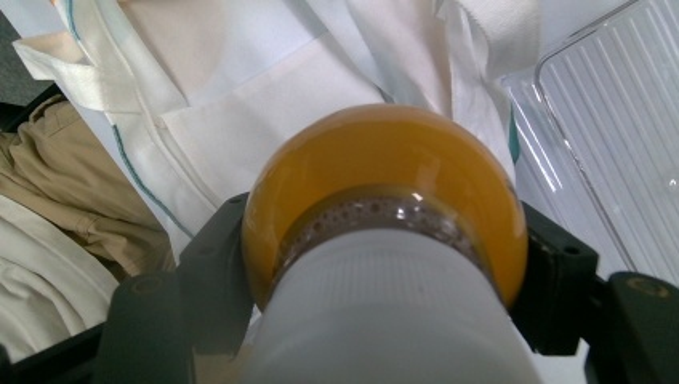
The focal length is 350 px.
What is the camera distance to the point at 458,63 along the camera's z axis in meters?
0.161

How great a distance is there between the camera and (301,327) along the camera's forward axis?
0.166 ft

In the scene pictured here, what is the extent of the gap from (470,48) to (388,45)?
1.85 inches

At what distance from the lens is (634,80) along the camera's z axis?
0.231m

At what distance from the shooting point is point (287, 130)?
10.36 inches

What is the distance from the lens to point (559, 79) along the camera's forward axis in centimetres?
23.6

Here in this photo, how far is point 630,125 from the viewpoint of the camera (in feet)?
0.780

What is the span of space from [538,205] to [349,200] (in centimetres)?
23.7

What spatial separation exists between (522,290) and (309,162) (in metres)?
0.060

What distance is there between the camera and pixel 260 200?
8.0 centimetres

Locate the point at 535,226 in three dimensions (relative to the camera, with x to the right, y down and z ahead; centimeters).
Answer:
(4.8, 0.8, 8.5)

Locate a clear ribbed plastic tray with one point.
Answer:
(615, 144)

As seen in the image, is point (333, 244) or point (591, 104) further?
point (591, 104)

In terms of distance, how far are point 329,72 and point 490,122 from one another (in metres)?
0.119

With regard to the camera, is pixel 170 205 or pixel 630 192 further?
pixel 630 192

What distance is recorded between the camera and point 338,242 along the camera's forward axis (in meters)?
0.065

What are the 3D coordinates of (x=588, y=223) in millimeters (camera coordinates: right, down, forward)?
(186, 22, 256)

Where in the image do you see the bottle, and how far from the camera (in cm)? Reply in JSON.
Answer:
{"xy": [385, 240], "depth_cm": 6.3}
